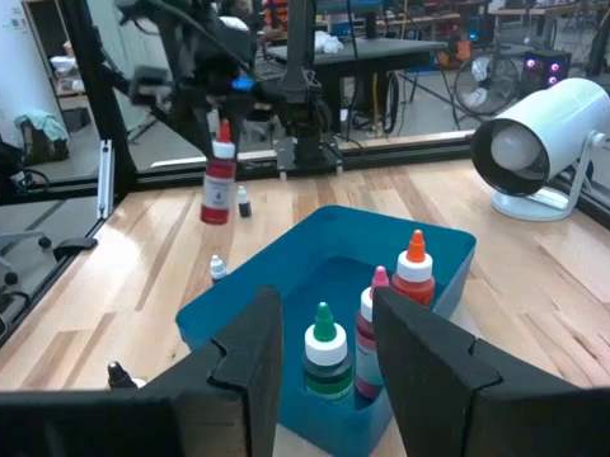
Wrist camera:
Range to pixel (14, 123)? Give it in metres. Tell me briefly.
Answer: The depth is 3.67 meters.
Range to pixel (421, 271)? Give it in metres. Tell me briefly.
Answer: The depth is 0.33 meters.
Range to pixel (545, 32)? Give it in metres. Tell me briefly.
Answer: The depth is 4.19 meters.
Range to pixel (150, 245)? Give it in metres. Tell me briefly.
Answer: The depth is 0.60 meters.
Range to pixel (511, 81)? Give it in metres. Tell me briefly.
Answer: The depth is 3.93 meters.
